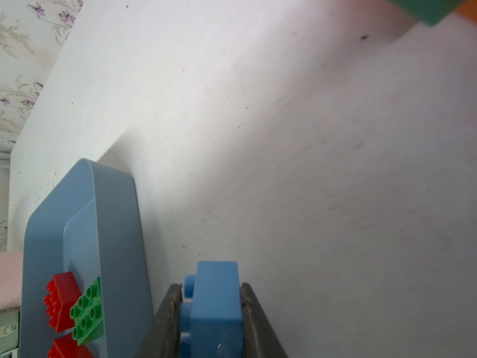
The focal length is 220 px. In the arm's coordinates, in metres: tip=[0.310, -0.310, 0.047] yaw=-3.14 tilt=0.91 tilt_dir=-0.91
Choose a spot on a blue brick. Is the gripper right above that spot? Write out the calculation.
Blue brick: pixel (215, 316)
Going straight down, the gripper lands at: (253, 276)
Error right in the image ≈ 0.017 m (as if seen from straight overhead; perspective puts the point's pixel left of the landing spot)
Error up in the image ≈ 0.002 m
Image right, in the arm's axes = (cos(yaw), sin(yaw)) = (cos(-3.14), sin(-3.14)) = (-1.000, -0.002)
Image up, in the arm's axes = (-sin(yaw), cos(yaw)) = (0.002, -1.000)
Move = error right * image right + error up * image up = 0.017 * (-1.000, -0.002) + 0.002 * (0.002, -1.000) = (-0.017, -0.002) m
Target = tip + move = (0.310, -0.310) + (-0.017, -0.002) = (0.293, -0.312) m
Distance to move = sqrt((-0.017)^2 + (-0.002)^2) = 0.017 m
Lined up (within 0.02 m)? 0.017 < 0.02, so yes
